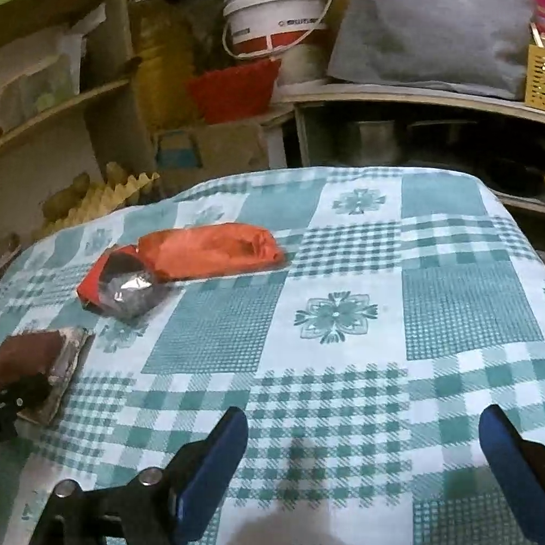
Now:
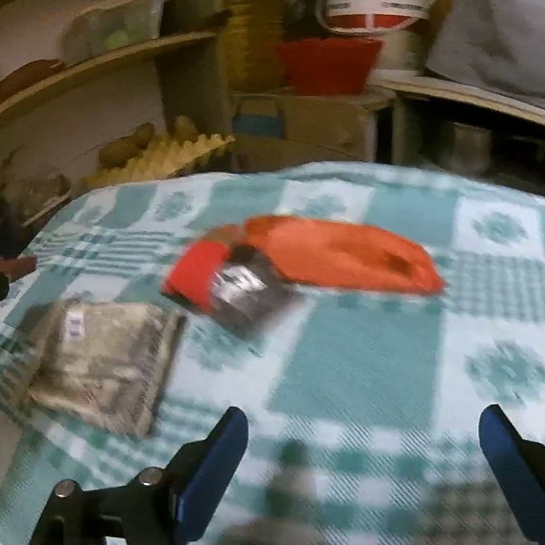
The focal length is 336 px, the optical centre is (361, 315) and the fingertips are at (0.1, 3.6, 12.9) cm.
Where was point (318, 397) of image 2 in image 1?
[178, 358]
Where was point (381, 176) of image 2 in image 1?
[252, 181]
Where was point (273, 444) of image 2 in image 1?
[144, 396]
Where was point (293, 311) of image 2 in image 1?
[171, 301]
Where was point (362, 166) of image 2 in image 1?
[237, 177]
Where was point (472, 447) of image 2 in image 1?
[290, 380]
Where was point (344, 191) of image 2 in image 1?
[223, 201]
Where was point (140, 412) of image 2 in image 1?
[57, 400]
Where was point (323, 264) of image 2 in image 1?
[197, 261]
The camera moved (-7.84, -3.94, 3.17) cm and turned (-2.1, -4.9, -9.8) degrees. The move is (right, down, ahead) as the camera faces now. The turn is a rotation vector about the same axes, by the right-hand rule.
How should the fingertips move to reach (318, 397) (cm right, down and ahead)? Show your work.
Match in image 1: (178, 358)
Lens distortion: too large to triangulate
Depth by eye ~ 16.1 cm
Right of the camera ~ -2.1 cm
Down from the camera ~ 4.1 cm
Offset = (right, down, depth) - fingertips = (-2.1, 4.1, 16.1) - (0.1, 3.6, 12.9) = (-2.2, 0.5, 3.2) cm
If I closed now, would that point be between the fingertips? no
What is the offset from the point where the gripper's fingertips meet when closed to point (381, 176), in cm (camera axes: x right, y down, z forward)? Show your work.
Match in image 1: (252, 181)
Lens distortion: too large to triangulate
Depth by eye ~ 29.9 cm
Right of the camera ~ 1.9 cm
Down from the camera ~ -13.2 cm
Offset = (right, down, depth) - fingertips = (1.9, -13.2, 29.9) - (0.1, 3.6, 12.9) = (1.8, -16.8, 17.0) cm
If I closed now, would that point be between the fingertips? no
